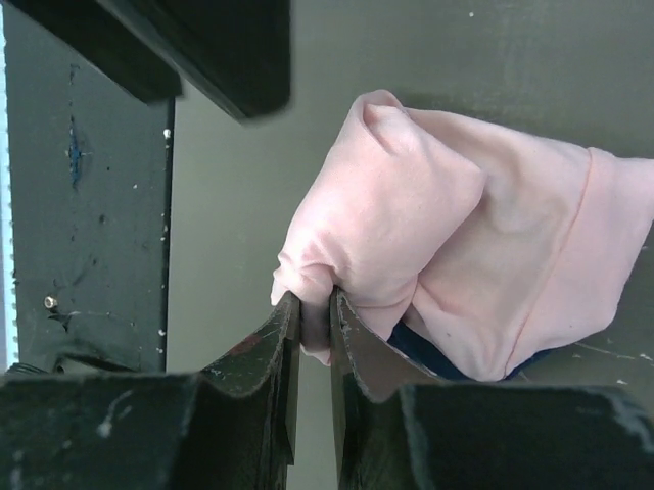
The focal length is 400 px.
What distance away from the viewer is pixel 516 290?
0.119 meters

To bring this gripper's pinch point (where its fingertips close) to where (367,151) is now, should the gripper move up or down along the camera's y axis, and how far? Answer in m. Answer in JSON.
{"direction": "up", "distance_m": 0.049}

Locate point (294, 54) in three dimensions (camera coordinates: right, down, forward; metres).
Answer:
(-0.013, -0.080, 0.165)

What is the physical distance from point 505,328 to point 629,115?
79mm

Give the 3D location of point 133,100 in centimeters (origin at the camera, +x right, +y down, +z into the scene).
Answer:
(-9.6, -7.3, 19.7)

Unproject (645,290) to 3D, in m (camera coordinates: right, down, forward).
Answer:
(0.104, 0.014, 0.129)

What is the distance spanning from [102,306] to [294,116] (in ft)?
0.496

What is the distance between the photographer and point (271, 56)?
0.252 ft

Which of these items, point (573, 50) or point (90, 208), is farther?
point (90, 208)

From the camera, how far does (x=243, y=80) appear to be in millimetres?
75

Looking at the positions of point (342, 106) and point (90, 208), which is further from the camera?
point (90, 208)

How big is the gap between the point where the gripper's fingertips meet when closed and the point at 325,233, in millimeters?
34

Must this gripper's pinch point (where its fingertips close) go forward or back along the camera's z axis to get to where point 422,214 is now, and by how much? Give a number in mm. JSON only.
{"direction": "back", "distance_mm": 31}

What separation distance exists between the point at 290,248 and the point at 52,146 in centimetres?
17.0

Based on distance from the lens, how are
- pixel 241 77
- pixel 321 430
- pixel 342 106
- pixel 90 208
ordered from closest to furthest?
pixel 241 77, pixel 342 106, pixel 321 430, pixel 90 208

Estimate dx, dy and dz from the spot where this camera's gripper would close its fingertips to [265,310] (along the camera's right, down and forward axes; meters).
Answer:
(-0.025, 0.009, 0.036)

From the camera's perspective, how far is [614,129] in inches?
5.00

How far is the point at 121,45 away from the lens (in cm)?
10.1

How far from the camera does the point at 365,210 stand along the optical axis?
0.120m

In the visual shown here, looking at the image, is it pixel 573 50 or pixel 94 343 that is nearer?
pixel 573 50

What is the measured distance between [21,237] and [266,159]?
16.9 cm

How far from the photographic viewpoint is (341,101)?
0.160 metres

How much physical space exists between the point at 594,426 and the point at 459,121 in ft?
0.384

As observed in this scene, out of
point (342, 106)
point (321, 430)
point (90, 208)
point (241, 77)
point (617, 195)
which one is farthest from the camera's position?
point (90, 208)

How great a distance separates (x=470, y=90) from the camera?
14.2cm

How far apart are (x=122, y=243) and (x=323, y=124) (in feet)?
0.415

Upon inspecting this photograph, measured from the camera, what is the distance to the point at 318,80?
163mm
